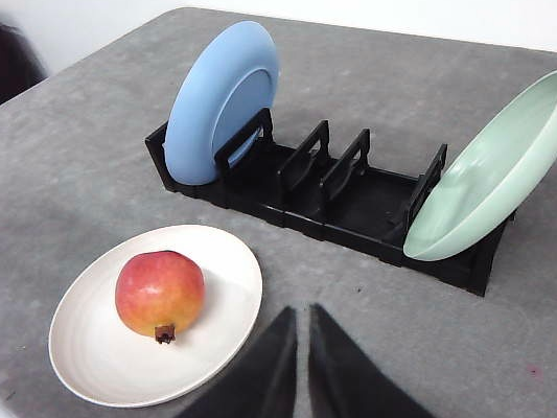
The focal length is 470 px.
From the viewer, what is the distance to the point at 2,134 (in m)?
0.79

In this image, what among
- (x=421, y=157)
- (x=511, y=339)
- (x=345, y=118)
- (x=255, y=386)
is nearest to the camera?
(x=255, y=386)

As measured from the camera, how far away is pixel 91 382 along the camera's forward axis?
41.2 centimetres

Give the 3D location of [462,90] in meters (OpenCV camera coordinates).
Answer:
(0.262, -0.169, 0.663)

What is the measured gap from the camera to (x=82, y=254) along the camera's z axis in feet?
1.82

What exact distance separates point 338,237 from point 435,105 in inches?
11.10

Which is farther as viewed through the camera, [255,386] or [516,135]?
[516,135]

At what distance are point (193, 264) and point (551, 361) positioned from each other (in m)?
0.31

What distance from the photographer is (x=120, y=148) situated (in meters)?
0.70

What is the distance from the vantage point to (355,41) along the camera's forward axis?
0.83 meters

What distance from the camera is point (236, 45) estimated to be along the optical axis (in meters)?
0.47

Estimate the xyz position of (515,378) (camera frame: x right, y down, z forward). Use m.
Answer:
(0.186, 0.134, 0.365)

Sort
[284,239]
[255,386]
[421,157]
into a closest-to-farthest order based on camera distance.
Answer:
[255,386] < [284,239] < [421,157]

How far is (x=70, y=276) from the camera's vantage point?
531 mm

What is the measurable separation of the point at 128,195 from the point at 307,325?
1.794ft

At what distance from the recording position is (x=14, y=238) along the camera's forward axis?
0.59 m

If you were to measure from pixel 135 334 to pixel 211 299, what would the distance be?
0.251 feet

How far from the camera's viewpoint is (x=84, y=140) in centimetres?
73.5

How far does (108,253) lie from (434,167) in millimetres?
350

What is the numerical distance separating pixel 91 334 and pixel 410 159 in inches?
15.82

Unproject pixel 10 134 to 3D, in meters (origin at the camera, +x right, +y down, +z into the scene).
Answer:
(-0.429, -0.120, 0.785)

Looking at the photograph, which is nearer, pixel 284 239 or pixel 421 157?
pixel 284 239

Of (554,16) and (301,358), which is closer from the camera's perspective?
(301,358)
